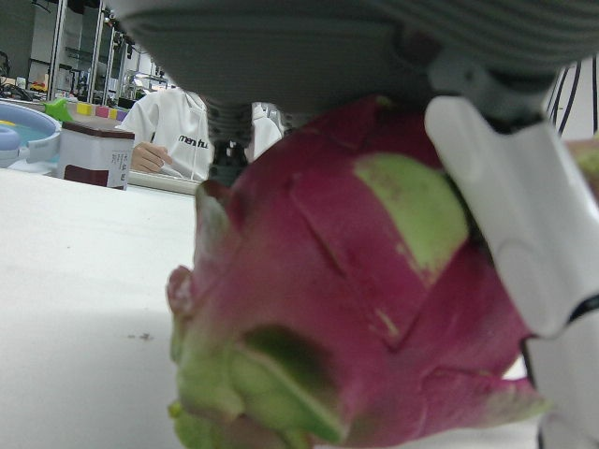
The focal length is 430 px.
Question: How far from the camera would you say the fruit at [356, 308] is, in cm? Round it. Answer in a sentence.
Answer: The distance between the lens and the fruit at [356, 308] is 9 cm.

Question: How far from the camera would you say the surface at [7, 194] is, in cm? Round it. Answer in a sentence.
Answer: The distance between the lens and the surface at [7, 194] is 37 cm.

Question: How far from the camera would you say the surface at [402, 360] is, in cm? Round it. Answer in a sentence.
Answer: The distance between the lens and the surface at [402, 360] is 9 cm.

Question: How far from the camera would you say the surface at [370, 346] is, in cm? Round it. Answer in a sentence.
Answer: The distance between the lens and the surface at [370, 346] is 9 cm.

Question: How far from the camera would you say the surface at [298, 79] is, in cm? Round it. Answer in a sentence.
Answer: The distance between the lens and the surface at [298, 79] is 9 cm.

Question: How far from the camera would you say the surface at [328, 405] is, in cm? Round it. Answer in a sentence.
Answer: The distance between the lens and the surface at [328, 405] is 9 cm.

